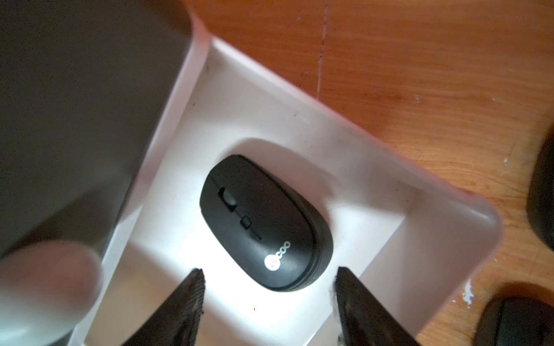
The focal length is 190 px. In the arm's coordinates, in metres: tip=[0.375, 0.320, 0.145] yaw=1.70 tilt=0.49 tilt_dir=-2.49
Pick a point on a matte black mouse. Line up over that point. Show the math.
Matte black mouse: pixel (272, 231)
Going straight down, the gripper lands at: (281, 261)
Gap right in the image ≈ -0.006 m
Gap up in the image ≈ 0.016 m
Image right, in the arm's axes = (cos(yaw), sin(yaw)) = (cos(1.70), sin(1.70)) = (-0.129, 0.992)
Image up, in the arm's axes = (-sin(yaw), cos(yaw)) = (-0.992, -0.129)
Move = gap right × image right + gap up × image up = -0.006 × (-0.129, 0.992) + 0.016 × (-0.992, -0.129) = (-0.015, -0.008) m
New position = tip + move = (0.375, 0.320) + (-0.015, -0.008) = (0.360, 0.312) m
Length of the move = √((-0.015)² + (-0.008)²) = 0.017 m
Lined up already (within 0.02 m)? 0.017 < 0.02, so yes
